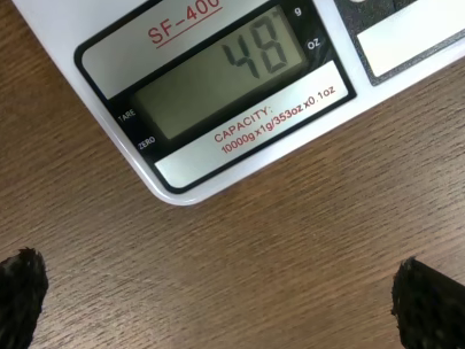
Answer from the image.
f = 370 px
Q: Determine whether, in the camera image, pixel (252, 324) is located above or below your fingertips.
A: below
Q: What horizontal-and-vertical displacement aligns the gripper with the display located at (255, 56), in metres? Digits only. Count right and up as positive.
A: [+0.009, +0.047]
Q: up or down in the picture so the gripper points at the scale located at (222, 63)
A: up
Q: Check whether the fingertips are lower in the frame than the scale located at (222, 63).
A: yes
